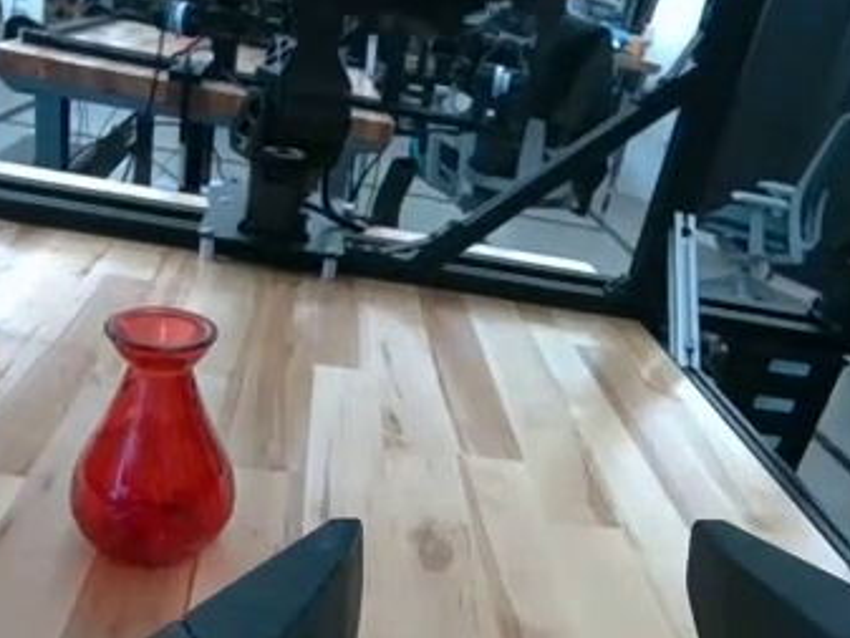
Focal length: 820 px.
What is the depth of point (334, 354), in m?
0.59
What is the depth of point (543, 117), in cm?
274.7
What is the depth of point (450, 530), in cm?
42.6
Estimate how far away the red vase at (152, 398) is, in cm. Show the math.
Physical size ~ 10.8 cm
Edges: (152, 308), (152, 566)
Apparent size = 566 - 308 = 258 px
Depth = focal length * physical size / apparent size = 820 * 10.8 / 258 = 34.3 cm
